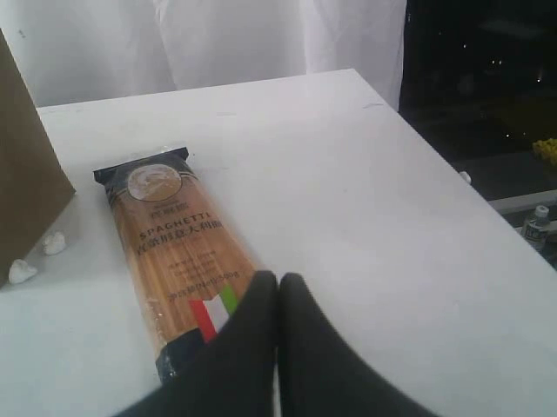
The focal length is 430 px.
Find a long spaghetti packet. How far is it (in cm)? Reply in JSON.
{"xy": [192, 271], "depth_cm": 32.0}
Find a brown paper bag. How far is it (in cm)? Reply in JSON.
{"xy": [36, 188], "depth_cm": 40.2}
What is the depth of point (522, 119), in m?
2.184
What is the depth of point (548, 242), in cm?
112.8
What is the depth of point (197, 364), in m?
0.072
